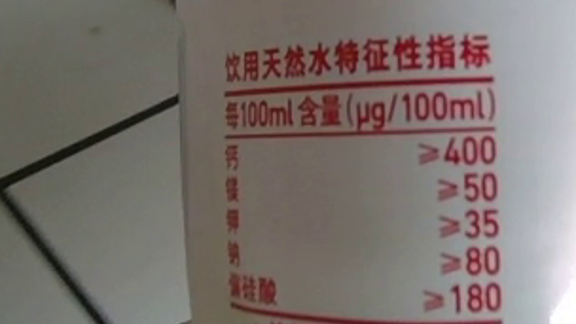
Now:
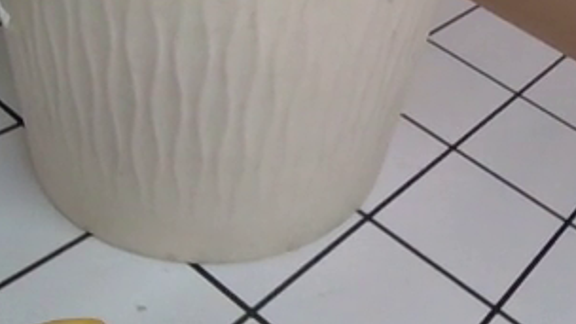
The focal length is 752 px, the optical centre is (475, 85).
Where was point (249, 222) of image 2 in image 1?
out of view
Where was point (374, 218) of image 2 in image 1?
hidden
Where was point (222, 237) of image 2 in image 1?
out of view
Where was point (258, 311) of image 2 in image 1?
hidden
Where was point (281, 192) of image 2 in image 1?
out of view
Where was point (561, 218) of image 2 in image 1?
out of view
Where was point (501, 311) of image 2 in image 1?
hidden
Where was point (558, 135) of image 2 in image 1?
out of view
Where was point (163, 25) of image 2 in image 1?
out of view
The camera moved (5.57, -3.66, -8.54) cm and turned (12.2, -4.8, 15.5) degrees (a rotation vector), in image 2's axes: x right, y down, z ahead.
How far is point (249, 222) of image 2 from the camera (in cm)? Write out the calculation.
In image 1: out of view, so can't triangulate
Estimated depth ≈ 39.5 cm
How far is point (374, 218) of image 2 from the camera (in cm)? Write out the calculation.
In image 1: hidden, so can't triangulate
Estimated depth ≈ 47.9 cm
